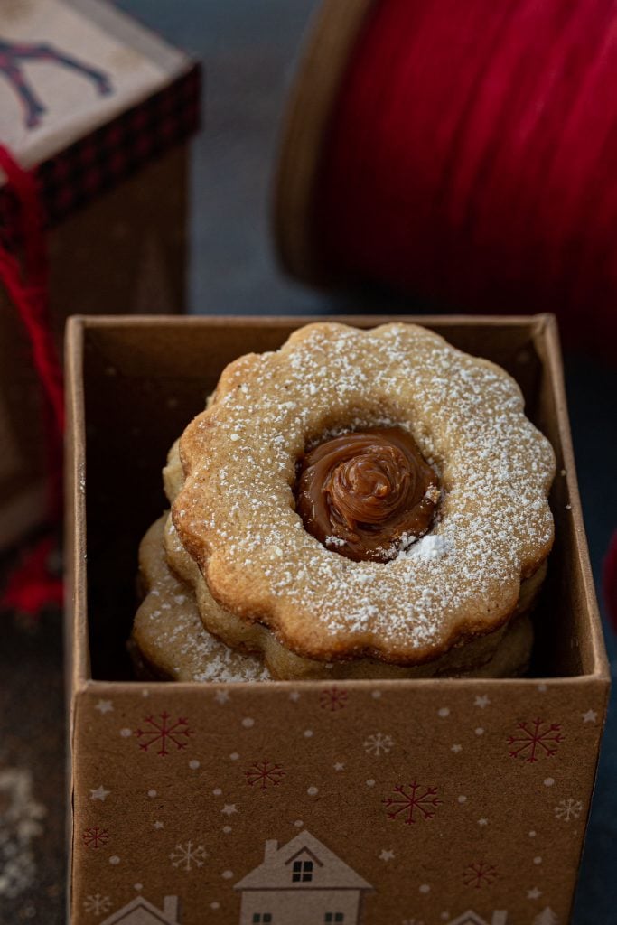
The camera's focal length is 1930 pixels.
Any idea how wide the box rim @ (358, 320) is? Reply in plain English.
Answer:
To fit around the box rim @ (358, 320), the fingers should spread 8.3 cm.
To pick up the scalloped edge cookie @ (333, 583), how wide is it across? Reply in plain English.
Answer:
The width across the scalloped edge cookie @ (333, 583) works out to 5.7 cm.
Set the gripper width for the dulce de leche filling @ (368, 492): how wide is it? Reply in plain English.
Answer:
The dulce de leche filling @ (368, 492) is roughly 2.2 cm across.
